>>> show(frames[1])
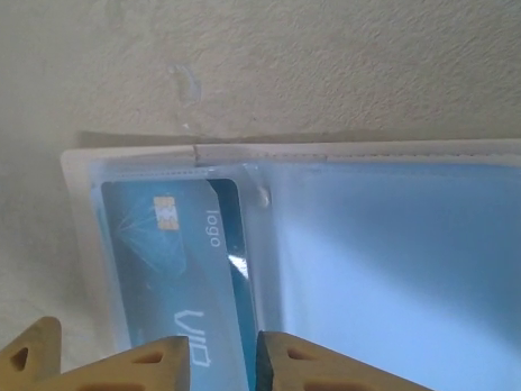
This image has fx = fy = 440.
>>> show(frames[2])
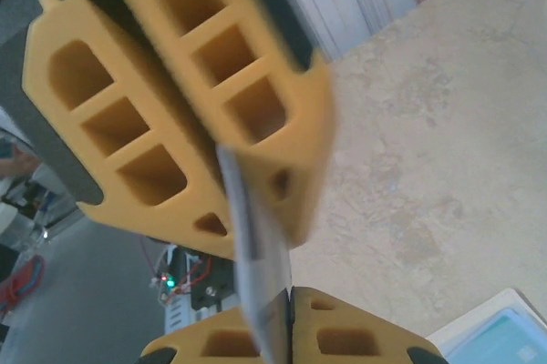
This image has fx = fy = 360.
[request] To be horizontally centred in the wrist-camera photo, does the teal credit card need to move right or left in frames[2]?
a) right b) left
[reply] b
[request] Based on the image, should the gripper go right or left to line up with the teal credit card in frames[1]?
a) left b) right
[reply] a
